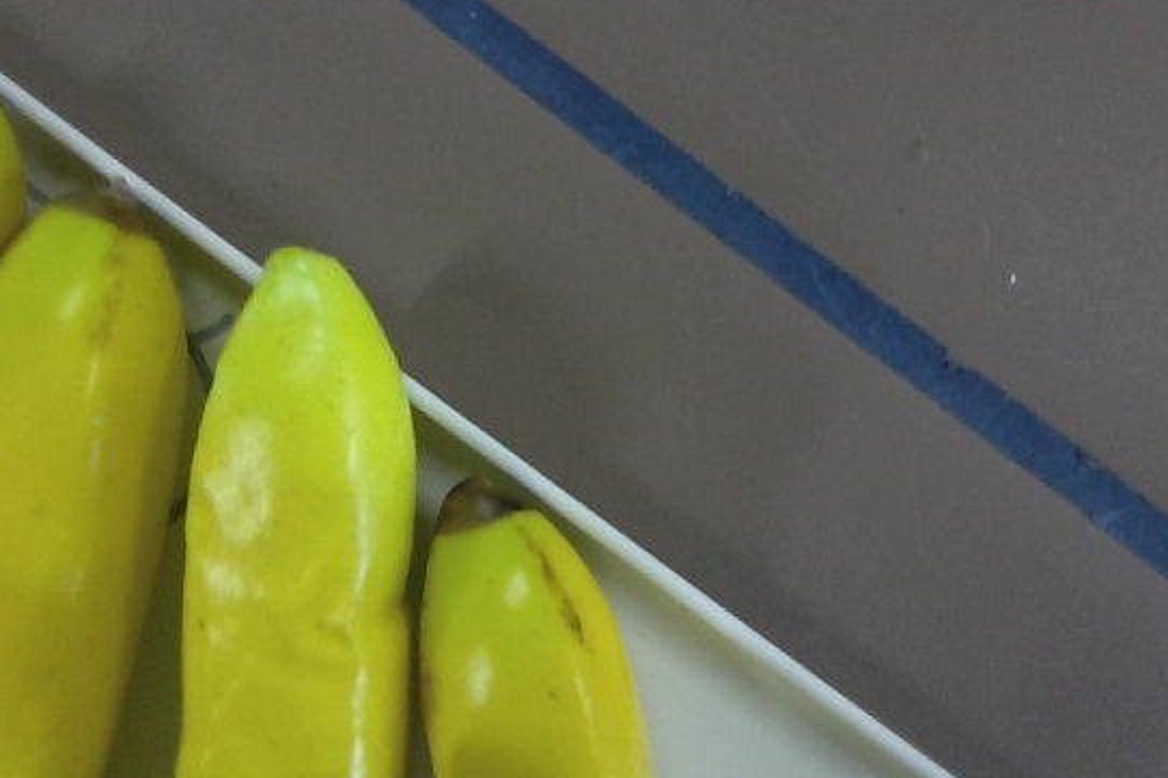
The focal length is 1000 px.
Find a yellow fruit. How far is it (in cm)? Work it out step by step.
Position in the image: (302, 470)
Endpoints: (188, 519), (412, 528)
Apparent size = √((412 − 188)² + (528 − 519)²) = 224 px
Physical size ≈ 3.4 cm
Depth = focal length × physical size ÷ apparent size = 1000 × 3.4 ÷ 224 = 15.2 cm
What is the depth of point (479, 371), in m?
0.19
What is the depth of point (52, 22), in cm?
19.6
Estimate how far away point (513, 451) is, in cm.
19.0
